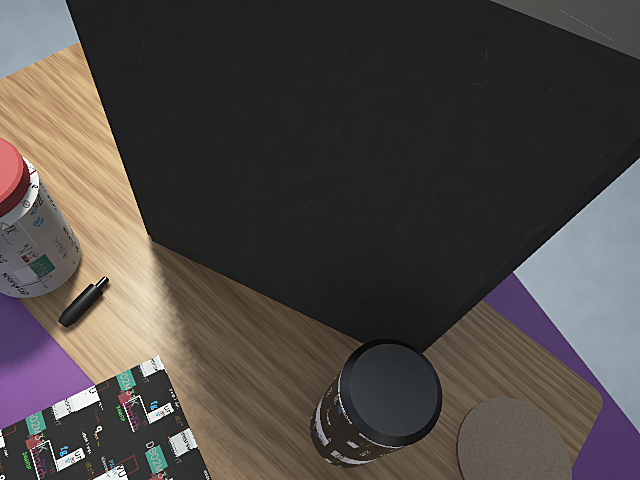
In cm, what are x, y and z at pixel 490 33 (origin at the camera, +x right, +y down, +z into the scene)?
(5.3, -6.4, 14.7)

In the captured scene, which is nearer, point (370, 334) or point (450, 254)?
point (450, 254)

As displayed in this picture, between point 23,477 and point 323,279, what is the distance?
8.91 inches

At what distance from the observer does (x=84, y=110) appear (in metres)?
0.465

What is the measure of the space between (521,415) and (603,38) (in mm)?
312

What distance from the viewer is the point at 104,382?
331 millimetres

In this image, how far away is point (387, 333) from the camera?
350 millimetres

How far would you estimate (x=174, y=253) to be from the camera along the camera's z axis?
0.402 metres

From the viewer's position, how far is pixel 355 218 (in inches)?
9.98

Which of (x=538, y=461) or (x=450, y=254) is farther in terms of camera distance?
(x=538, y=461)

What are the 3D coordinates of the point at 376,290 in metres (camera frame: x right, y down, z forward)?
(0.036, 0.033, 0.306)

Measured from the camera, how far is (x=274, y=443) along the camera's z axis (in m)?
0.339

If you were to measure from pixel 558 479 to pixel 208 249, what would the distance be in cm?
31.3

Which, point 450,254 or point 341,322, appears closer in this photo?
point 450,254

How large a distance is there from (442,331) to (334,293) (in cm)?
7.8

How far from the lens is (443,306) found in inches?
11.28

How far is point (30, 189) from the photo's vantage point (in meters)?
0.301
